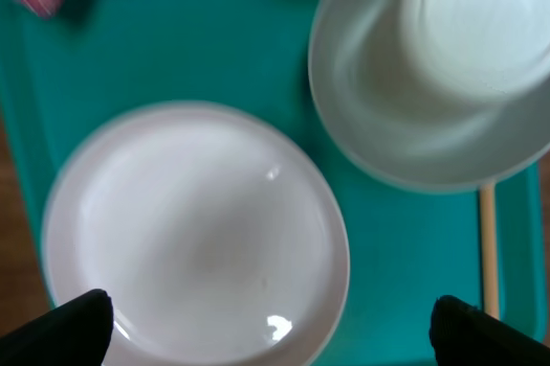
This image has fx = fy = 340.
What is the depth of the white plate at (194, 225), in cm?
20.5
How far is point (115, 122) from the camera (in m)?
0.196
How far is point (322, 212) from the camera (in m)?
0.201
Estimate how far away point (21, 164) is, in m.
0.209
